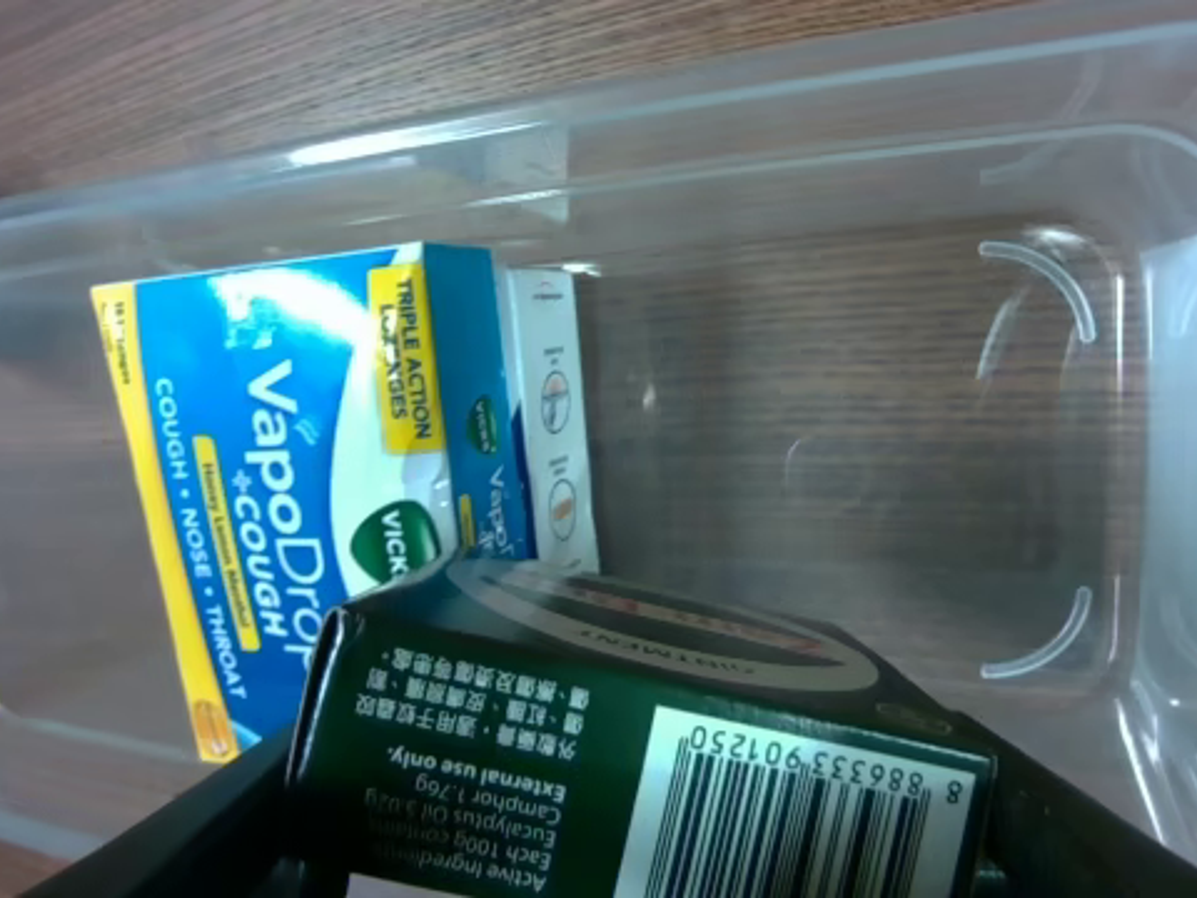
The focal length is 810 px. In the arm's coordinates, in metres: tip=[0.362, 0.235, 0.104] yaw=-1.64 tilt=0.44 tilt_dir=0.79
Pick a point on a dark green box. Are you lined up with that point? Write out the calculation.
Dark green box: pixel (579, 734)
Going straight down, the gripper lands at: (651, 742)
Error right in the image ~ 0.000 m
Error up in the image ~ 0.011 m
Image right, in the arm's axes = (cos(yaw), sin(yaw)) = (cos(-1.64), sin(-1.64)) = (-0.069, -0.998)
Image up, in the arm's axes = (-sin(yaw), cos(yaw)) = (0.998, -0.069)
Move = error right * image right + error up * image up = 0.000 * (-0.069, -0.998) + 0.011 * (0.998, -0.069) = (0.011, -0.001) m
Goal = tip + move = (0.362, 0.235) + (0.011, -0.001) = (0.373, 0.234) m
Length of the move = sqrt(0.011**2 + (-0.001)**2) = 0.011 m
Lined up (within 0.02 m)? 0.011 < 0.02, so yes
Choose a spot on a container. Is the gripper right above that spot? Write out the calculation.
Container: pixel (1006, 260)
Going straight down, the gripper lands at: (651, 742)
Error right in the image ~ 0.042 m
Error up in the image ~ 0.064 m
Image right, in the arm's axes = (cos(yaw), sin(yaw)) = (cos(-1.64), sin(-1.64)) = (-0.069, -0.998)
Image up, in the arm's axes = (-sin(yaw), cos(yaw)) = (0.998, -0.069)
Move = error right * image right + error up * image up = 0.042 * (-0.069, -0.998) + 0.064 * (0.998, -0.069) = (0.061, -0.046) m
Goal = tip + move = (0.362, 0.235) + (0.061, -0.046) = (0.423, 0.189) m
Length of the move = sqrt(0.061**2 + (-0.046)**2) = 0.076 m
Lined up (within 0.02 m)? 0.076 >= 0.02, so no
